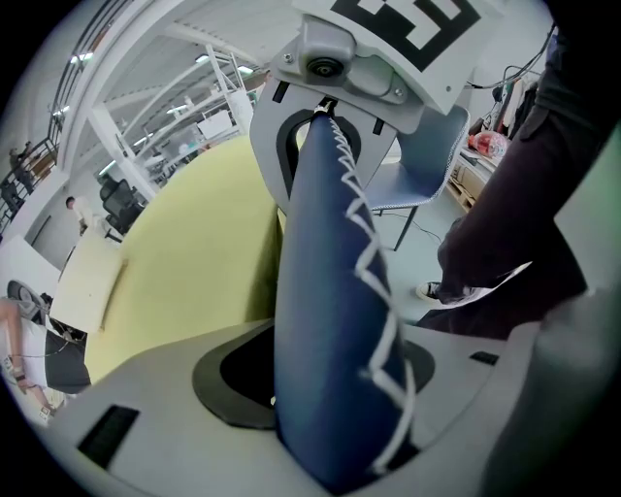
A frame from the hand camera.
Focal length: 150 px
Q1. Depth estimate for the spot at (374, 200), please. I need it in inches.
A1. about 23.9 inches

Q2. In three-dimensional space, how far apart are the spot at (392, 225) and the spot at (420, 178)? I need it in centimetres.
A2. about 50.3 centimetres

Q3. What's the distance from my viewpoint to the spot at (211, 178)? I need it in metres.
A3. about 0.351 metres

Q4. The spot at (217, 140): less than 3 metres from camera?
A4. yep

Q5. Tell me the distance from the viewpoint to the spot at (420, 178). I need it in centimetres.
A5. about 57.1 centimetres

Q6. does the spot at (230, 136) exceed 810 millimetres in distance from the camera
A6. yep

